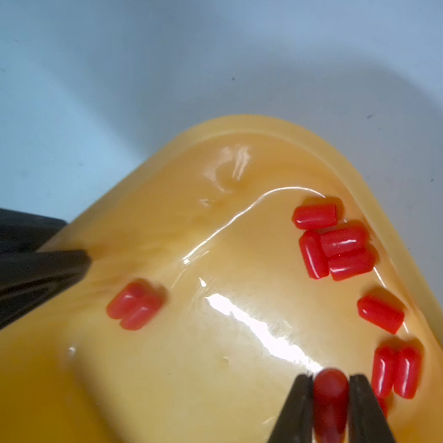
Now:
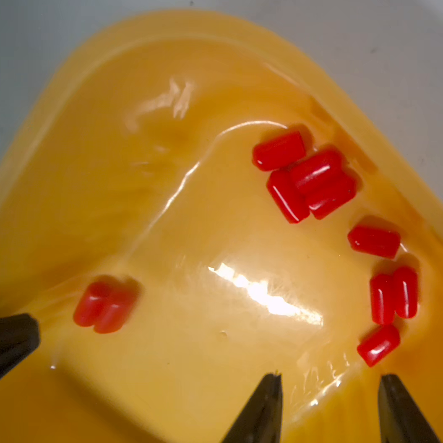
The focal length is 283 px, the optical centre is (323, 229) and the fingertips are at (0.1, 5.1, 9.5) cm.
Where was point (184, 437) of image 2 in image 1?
out of view
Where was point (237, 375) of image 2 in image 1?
[226, 406]
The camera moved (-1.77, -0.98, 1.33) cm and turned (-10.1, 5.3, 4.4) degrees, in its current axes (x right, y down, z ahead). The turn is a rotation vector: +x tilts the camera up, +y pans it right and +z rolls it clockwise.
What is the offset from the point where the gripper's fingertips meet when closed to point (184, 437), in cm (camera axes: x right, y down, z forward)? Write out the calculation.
Same point in image 1: out of view, so can't triangulate
Depth by eye ≈ 17.6 cm
Right of the camera ≈ -8.7 cm
Down from the camera ≈ 12.1 cm
Offset = (right, down, depth) − fingertips = (-8.7, 12.1, 17.6) − (0.1, 5.1, 9.5) = (-8.8, 7.0, 8.1) cm
Is that point where the fingertips would close? no
